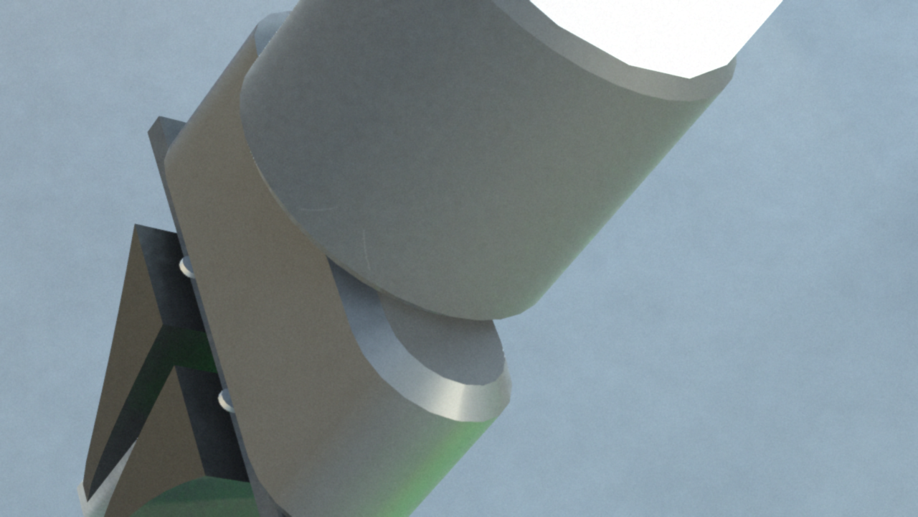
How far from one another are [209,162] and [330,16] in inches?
2.64

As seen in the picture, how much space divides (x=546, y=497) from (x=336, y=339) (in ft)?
5.338

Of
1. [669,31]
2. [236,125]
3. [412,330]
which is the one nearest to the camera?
[669,31]

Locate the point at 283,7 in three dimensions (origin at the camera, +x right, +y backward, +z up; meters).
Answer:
(-0.173, -2.497, 0.248)

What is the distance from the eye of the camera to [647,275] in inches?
88.22

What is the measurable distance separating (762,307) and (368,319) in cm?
179.5

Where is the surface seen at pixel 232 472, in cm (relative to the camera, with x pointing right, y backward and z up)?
(-4.2, -47.1, -4.0)

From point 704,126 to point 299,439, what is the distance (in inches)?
76.95

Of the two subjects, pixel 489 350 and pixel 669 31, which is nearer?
pixel 669 31

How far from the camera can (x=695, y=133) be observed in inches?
93.45

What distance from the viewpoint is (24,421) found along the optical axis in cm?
210.9

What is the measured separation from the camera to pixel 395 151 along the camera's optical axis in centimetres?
42.7

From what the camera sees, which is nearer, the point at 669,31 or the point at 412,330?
the point at 669,31

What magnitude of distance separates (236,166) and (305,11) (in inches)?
1.94

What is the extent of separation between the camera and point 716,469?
6.834 ft

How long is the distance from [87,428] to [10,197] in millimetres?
294

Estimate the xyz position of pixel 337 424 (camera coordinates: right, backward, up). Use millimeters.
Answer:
(-21, -444, -29)

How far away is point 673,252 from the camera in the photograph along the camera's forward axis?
2.262m

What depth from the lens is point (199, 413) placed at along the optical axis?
477mm

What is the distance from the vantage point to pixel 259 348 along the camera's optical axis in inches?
18.27

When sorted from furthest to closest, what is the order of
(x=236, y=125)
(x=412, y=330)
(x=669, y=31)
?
(x=236, y=125)
(x=412, y=330)
(x=669, y=31)

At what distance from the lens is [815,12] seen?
98.53 inches
